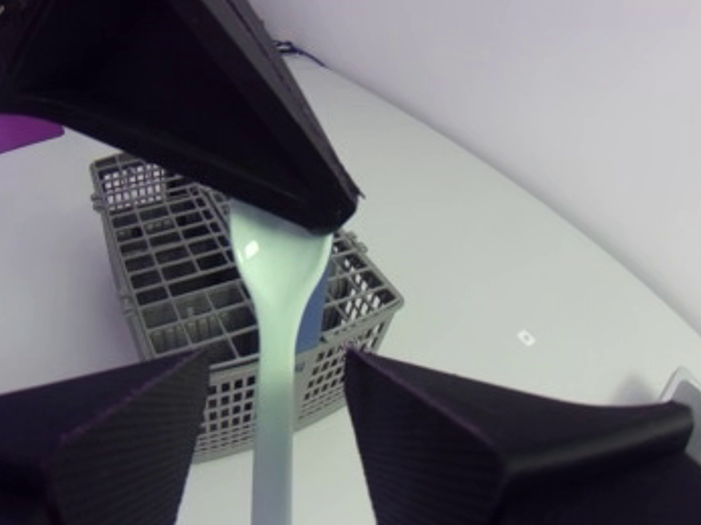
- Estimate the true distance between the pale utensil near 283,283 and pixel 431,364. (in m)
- 0.288 meters
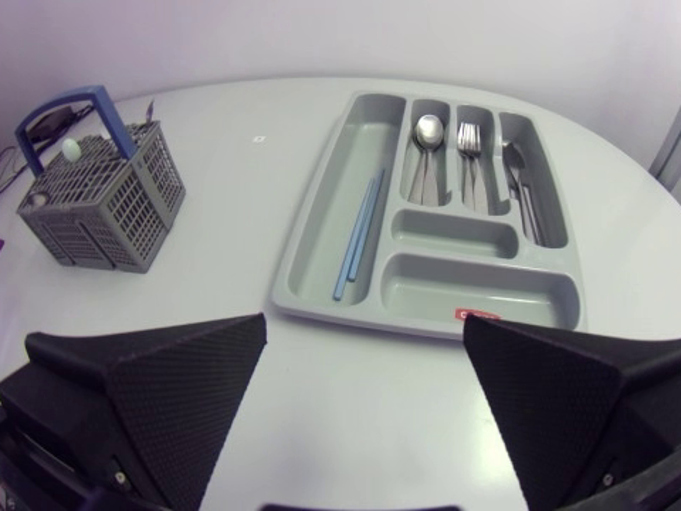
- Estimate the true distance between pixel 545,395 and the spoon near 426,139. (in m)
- 0.426 meters
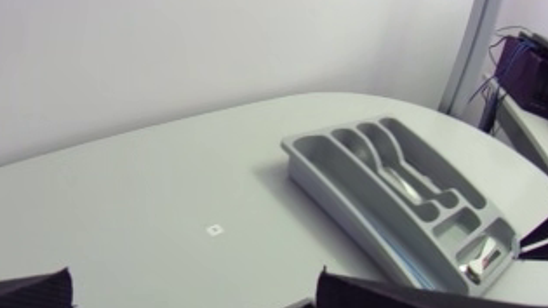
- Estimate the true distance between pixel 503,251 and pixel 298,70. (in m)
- 0.562 meters
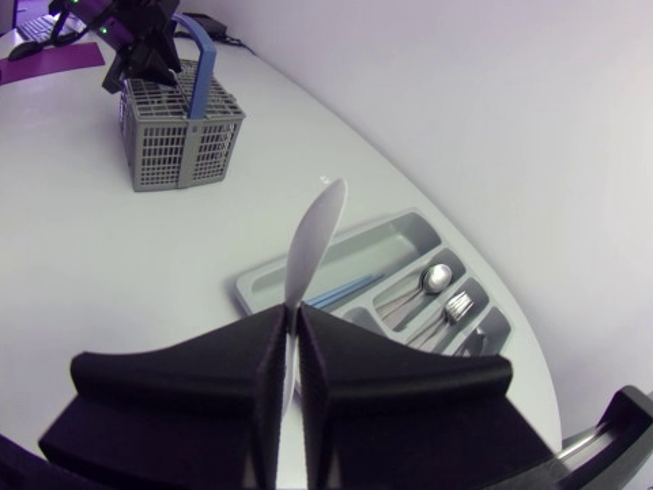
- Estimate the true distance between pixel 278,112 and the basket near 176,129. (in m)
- 0.412 meters
